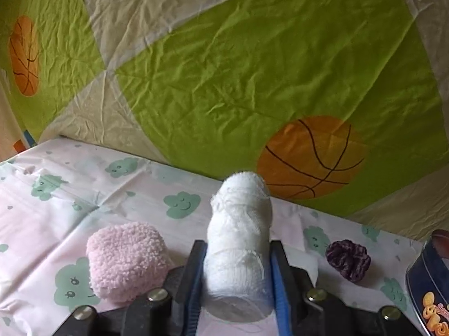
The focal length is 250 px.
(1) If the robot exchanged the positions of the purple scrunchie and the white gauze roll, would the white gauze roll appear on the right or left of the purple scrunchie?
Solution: Right
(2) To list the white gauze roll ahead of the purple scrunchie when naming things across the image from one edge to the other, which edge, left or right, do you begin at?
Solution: Left
